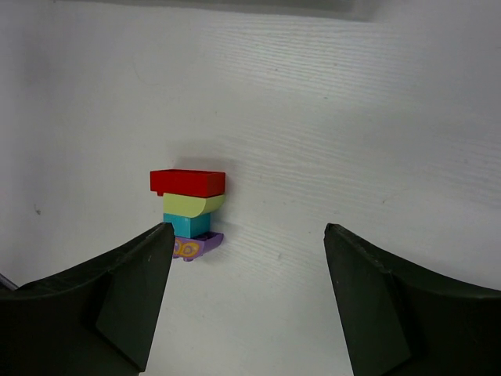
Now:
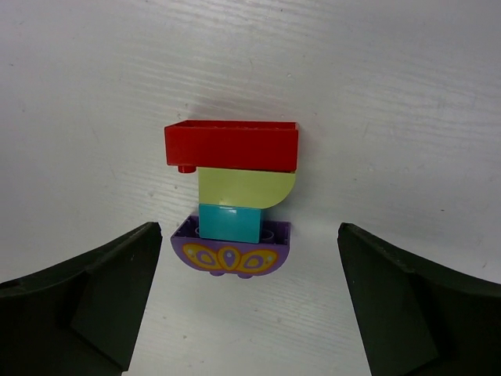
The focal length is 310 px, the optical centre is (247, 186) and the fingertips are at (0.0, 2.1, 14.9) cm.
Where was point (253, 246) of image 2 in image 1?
[187, 239]
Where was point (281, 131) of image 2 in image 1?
[201, 175]
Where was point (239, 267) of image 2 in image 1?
[181, 252]
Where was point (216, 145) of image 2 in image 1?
[171, 181]
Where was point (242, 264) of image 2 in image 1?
[182, 250]
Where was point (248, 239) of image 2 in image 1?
[185, 235]
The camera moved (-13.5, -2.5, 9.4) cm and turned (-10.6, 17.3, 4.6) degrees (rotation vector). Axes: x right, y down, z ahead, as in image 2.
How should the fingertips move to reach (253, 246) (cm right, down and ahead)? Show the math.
Same point in image 1: (187, 239)
Lens distortion: small
With the camera's turn undone = (187, 239) rotated by (10.6, -17.3, -4.6) degrees = (85, 192)
Parallax in x = 85 - 253 = -168 px
Pixels from centre = 85 - 247 = -162 px
Depth = (focal length * move right - pixels from centre * move ahead) / parallax = (310 * (-13.5) - (-162) * 9.4) / (-168) = (-4185 - (-1522.8)) / (-168) = -2662.2 / (-168) = 15.8 cm
Right of the camera = (x - centre x) * depth / focal length = (253 - 247) * 15.8 / 310 = 0.3 cm
Down from the camera = (y - centre y) * depth / focal length = (246 - 186) * 15.8 / 310 = 3.1 cm
Offset = (right, down, depth) - fingertips = (0.3, 3.1, 15.8) - (0.0, 2.1, 14.9) = (0.3, 1.0, 0.9) cm
Between the fingers? maybe
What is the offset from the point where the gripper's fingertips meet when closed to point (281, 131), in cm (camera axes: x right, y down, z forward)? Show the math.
Same point in image 1: (201, 175)
Lens distortion: small
With the camera's turn undone = (201, 175) rotated by (10.6, -17.3, -4.6) degrees = (91, 120)
Parallax in x = 91 - 281 = -190 px
Pixels from centre = 91 - 247 = -156 px
Depth = (focal length * move right - pixels from centre * move ahead) / parallax = (310 * (-13.5) - (-156) * 9.4) / (-190) = (-4185 - (-1466.4)) / (-190) = -2718.6 / (-190) = 14.3 cm
Right of the camera = (x - centre x) * depth / focal length = (281 - 247) * 14.3 / 310 = 1.6 cm
Down from the camera = (y - centre y) * depth / focal length = (131 - 186) * 14.3 / 310 = -2.5 cm
Offset = (right, down, depth) - fingertips = (1.6, -2.5, 14.3) - (0.0, 2.1, 14.9) = (1.6, -4.6, -0.6) cm
Between the fingers? no
